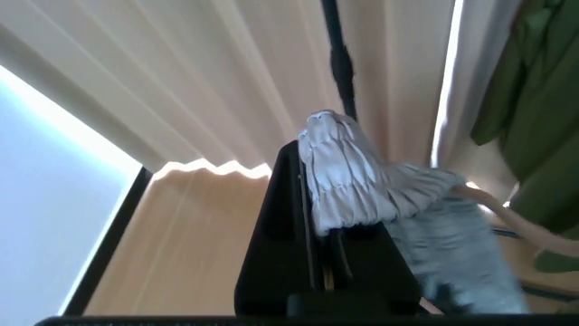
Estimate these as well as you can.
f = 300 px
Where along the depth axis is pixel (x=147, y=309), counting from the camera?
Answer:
The depth is 129.1 cm.
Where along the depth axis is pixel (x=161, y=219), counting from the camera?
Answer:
The depth is 150.0 cm.
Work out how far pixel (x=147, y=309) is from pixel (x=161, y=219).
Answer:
About 41.9 cm apart.
